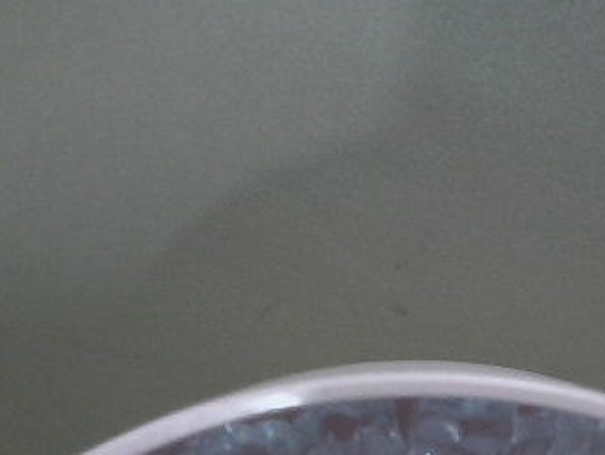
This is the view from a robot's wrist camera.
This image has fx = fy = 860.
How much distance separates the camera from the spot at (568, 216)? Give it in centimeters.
approximately 20.9 cm
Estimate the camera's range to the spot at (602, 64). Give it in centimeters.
approximately 20.5 cm
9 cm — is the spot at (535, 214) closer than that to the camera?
no
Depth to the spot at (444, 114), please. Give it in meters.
approximately 0.210 m
